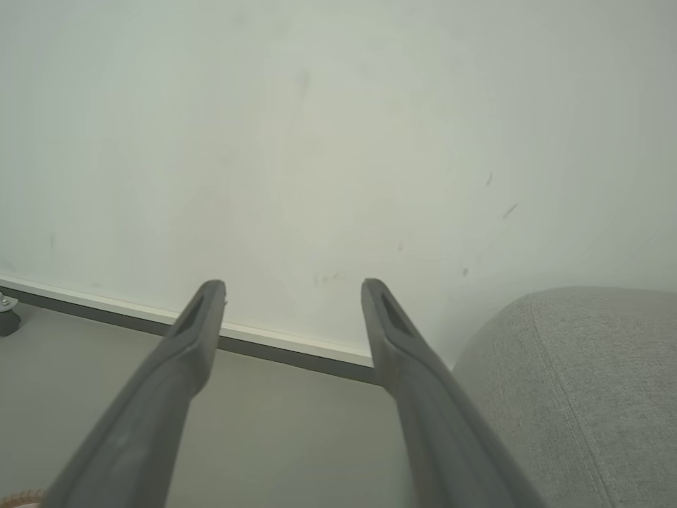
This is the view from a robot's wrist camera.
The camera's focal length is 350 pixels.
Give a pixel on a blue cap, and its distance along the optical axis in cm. Blue cap not found.
Distance of the black caster at (1,322) relative to the surface at (449,25) (cm)? 93.0
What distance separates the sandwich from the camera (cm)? Not in this picture.
